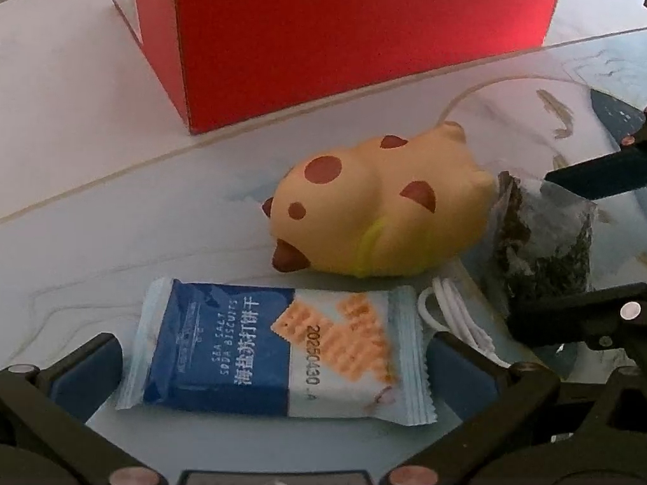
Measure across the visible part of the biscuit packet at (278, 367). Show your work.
True size ~ 4.0 cm
Edge pixels: (276, 415), (283, 287)
Size in pixels = sqrt((283 - 276)**2 + (415 - 287)**2) = 128 px
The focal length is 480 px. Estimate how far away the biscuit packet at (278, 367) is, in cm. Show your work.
Distance = focal length * true size / size in pixels = 480 * 4.0 / 128 = 15.0 cm
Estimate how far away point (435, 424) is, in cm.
13.4
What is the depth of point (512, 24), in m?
0.271
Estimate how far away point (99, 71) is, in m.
0.270
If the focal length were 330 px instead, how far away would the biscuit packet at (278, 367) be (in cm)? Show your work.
Distance = focal length * true size / size in pixels = 330 * 4.0 / 128 = 10.3 cm
